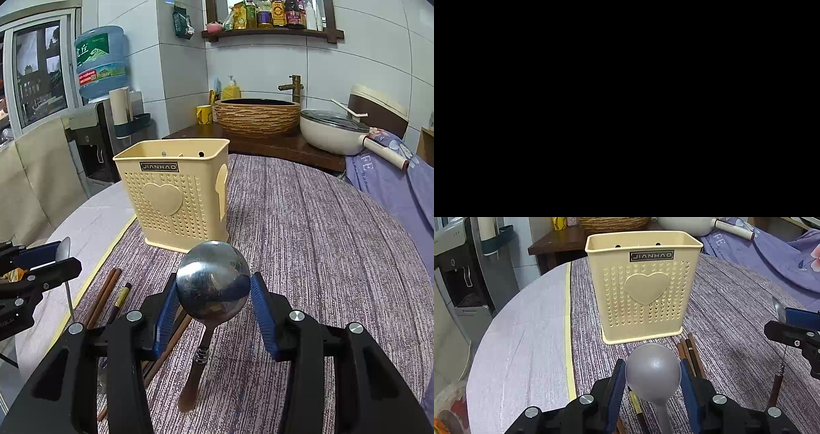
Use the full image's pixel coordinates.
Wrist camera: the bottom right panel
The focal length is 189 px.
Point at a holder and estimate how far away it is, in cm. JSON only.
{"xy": [640, 284], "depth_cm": 23.4}
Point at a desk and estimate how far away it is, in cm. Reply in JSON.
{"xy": [728, 307], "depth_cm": 38.2}
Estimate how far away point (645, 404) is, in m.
0.216
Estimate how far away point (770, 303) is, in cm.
40.4
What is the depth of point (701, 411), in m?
0.073
